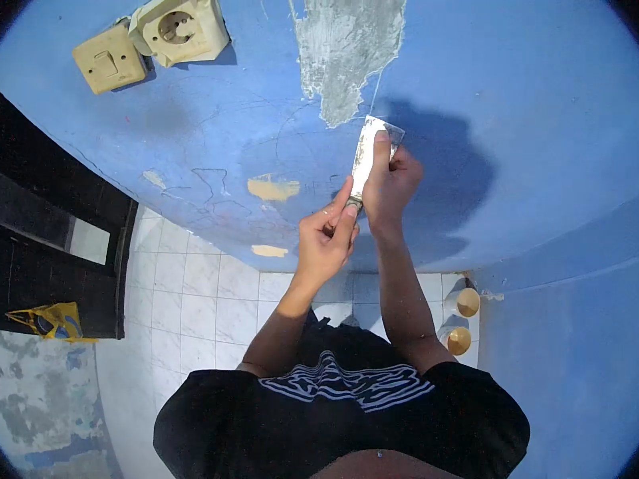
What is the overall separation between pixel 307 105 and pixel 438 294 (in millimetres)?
1614

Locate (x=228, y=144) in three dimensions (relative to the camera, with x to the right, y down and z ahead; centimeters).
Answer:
(-13.5, -14.1, 32.8)

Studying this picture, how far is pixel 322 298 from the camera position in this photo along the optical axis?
1.533 m

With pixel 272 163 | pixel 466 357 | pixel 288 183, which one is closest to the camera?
pixel 272 163

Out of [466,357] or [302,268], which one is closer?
[302,268]

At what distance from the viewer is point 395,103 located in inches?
9.84

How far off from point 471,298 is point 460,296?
0.077 metres

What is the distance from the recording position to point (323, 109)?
268mm

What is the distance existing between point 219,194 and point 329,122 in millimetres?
308

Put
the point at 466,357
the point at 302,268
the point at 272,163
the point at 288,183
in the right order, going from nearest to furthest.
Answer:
the point at 302,268 < the point at 272,163 < the point at 288,183 < the point at 466,357

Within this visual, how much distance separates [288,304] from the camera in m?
0.348

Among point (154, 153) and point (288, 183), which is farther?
point (288, 183)

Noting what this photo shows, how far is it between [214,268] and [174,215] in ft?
3.861

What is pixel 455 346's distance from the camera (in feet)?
4.135

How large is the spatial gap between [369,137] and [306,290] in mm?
220

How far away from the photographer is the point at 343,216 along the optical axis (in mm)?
315

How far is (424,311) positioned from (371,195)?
0.729ft

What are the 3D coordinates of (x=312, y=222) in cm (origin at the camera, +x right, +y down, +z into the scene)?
(-0.8, -2.2, 30.8)

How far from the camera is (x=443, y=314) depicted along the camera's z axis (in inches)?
58.19

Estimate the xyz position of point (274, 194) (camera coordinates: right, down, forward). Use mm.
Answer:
(-92, -94, 494)

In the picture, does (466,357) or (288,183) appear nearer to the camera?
(288,183)

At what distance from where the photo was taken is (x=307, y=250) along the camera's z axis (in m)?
0.309

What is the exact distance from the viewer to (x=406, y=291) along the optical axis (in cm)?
34.9
